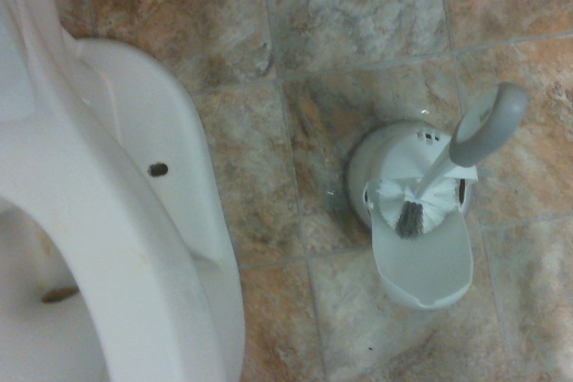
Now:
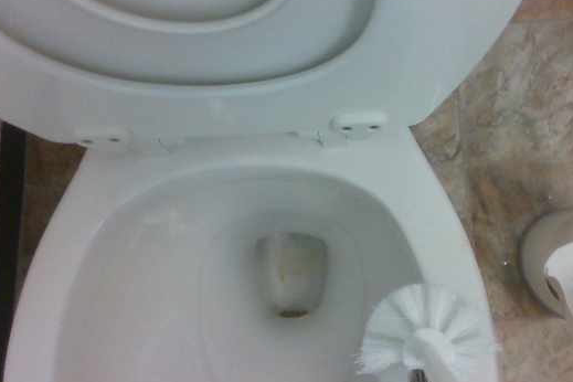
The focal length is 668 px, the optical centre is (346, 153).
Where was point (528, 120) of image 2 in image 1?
[350, 19]
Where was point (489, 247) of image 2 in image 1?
[312, 175]
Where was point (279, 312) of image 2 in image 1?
[43, 296]
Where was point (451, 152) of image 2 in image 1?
[262, 66]
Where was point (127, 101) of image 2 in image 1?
out of view
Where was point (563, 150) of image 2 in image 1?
[391, 52]
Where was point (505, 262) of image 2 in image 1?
[329, 190]
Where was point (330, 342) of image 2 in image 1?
[88, 337]
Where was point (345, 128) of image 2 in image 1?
out of view
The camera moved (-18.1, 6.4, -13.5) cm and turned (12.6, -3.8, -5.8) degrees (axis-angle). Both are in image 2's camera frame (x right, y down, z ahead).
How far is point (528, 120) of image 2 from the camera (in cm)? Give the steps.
In image 1: (350, 19)
Lens distortion: small
With the camera's turn undone = (350, 19) rotated by (-12.6, 3.8, 5.8) degrees = (400, 171)
Disparity in x = 400 − 528 = -128 px
Pixels from centre = 400 − 346 = 54 px
Depth = (focal length × move right − pixels from centre × move ahead) ÷ disparity = (668 × (-18.1) − 54 × (-13.5)) ÷ (-128) = (-12090.8 − (-729)) ÷ (-128) = -11361.8 ÷ (-128) = 88.8 cm
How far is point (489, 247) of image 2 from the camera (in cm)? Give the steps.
In image 1: (312, 175)
Lens distortion: small
With the camera's turn undone = (312, 175) rotated by (-12.6, 3.8, 5.8) degrees = (346, 324)
Disparity in x = 346 − 489 = -143 px
Pixels from centre = 346 − 346 = 0 px
Depth = (focal length × move right − pixels from centre × move ahead) ÷ disparity = (668 × (-18.1) − 0 × (-13.5)) ÷ (-143) = (-12090.8 − 0) ÷ (-143) = -12090.8 ÷ (-143) = 84.6 cm
